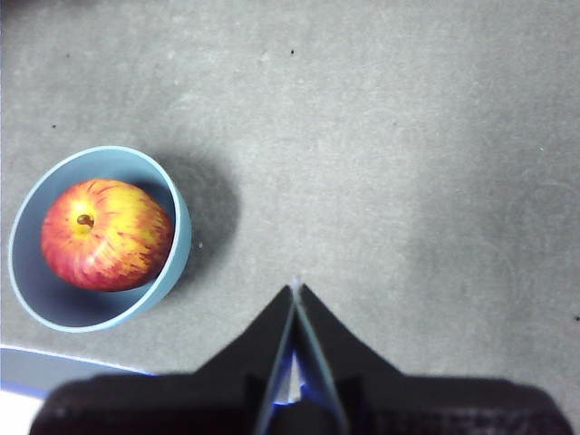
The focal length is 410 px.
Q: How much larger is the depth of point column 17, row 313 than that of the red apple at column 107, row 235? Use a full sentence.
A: Along the optical axis, point column 17, row 313 is offset behind the red apple at column 107, row 235 by 7 cm.
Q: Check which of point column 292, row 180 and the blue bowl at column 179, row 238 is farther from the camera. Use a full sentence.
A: Between point column 292, row 180 and the blue bowl at column 179, row 238, the more distant from the lens is point column 292, row 180.
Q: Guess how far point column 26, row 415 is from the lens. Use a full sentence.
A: The estimated depth of point column 26, row 415 from the camera is 30 cm.
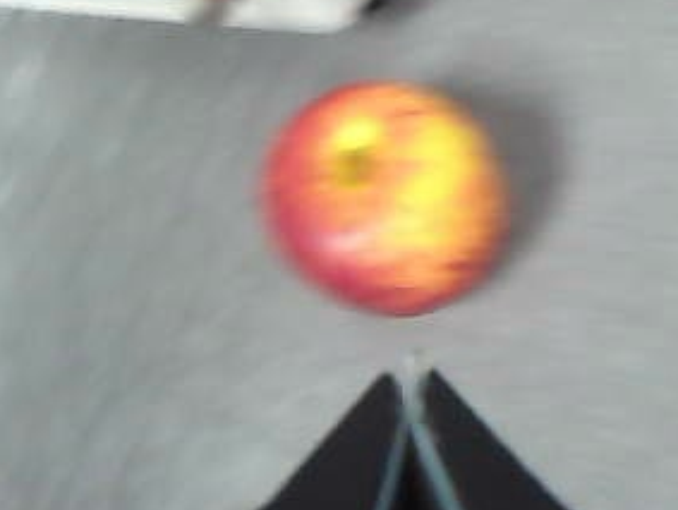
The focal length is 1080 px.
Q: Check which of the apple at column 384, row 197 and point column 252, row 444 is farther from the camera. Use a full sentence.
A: Between the apple at column 384, row 197 and point column 252, row 444, the more distant from the lens is point column 252, row 444.
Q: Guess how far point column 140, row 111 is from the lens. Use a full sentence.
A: The estimated depth of point column 140, row 111 from the camera is 46 cm.
